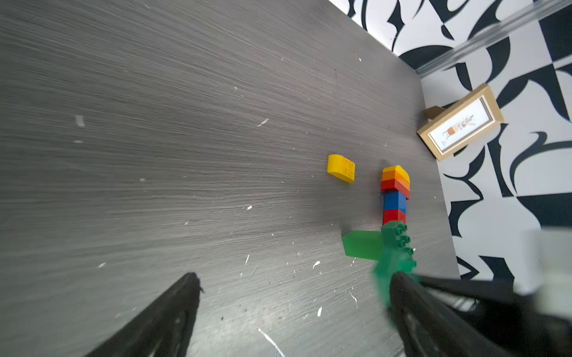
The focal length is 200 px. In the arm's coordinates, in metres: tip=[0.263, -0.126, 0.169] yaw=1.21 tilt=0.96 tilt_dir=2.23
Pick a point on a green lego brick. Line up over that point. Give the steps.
Green lego brick: pixel (364, 246)
Where the gripper would land: (206, 259)
Error right in the picture ≈ 0.222 m
Error up in the picture ≈ 0.009 m
Picture right, in the arm's axes = (cos(yaw), sin(yaw)) = (cos(1.21), sin(1.21)) = (0.353, 0.936)
Picture up, in the arm's axes = (-sin(yaw), cos(yaw)) = (-0.936, 0.353)
Move = error right × picture right + error up × picture up = 0.222 × (0.353, 0.936) + 0.009 × (-0.936, 0.353) = (0.070, 0.211) m
New position = tip + move = (0.263, -0.126) + (0.070, 0.211) = (0.333, 0.085) m
Length of the move = √(0.070² + 0.211²) = 0.222 m
Lined up already (within 0.02 m)? 0.222 ≥ 0.02, so no
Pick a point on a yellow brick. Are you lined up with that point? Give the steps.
Yellow brick: pixel (340, 166)
Where the gripper would land: (206, 259)
Error right in the picture ≈ 0.202 m
Error up in the picture ≈ 0.132 m
Picture right, in the arm's axes = (cos(yaw), sin(yaw)) = (cos(1.21), sin(1.21)) = (0.353, 0.936)
Picture up, in the arm's axes = (-sin(yaw), cos(yaw)) = (-0.936, 0.353)
Move = error right × picture right + error up × picture up = 0.202 × (0.353, 0.936) + 0.132 × (-0.936, 0.353) = (-0.052, 0.236) m
New position = tip + move = (0.263, -0.126) + (-0.052, 0.236) = (0.211, 0.110) m
Length of the move = √((-0.052)² + 0.236²) = 0.242 m
Lined up (within 0.02 m)? 0.242 ≥ 0.02, so no
